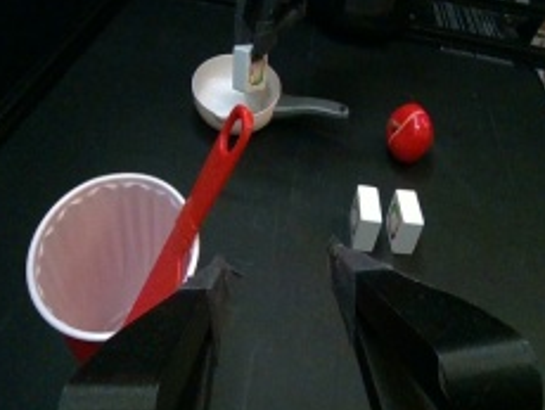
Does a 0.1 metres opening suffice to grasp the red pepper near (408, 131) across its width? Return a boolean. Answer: true
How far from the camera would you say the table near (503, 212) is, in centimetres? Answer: 45.0
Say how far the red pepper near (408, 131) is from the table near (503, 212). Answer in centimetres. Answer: 13.7
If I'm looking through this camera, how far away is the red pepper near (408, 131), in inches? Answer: 18.0
